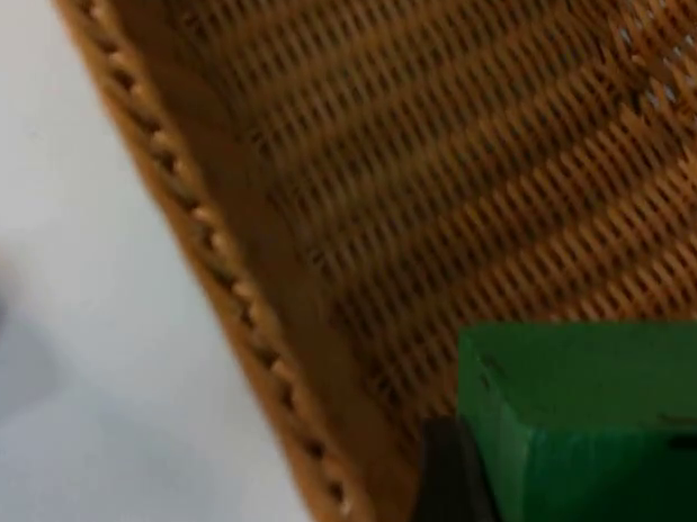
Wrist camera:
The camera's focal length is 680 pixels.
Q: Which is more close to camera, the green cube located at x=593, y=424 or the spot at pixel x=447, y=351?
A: the green cube located at x=593, y=424
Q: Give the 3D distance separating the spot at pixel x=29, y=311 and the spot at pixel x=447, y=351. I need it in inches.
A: 6 in
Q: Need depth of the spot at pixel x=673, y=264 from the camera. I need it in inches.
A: 9 in
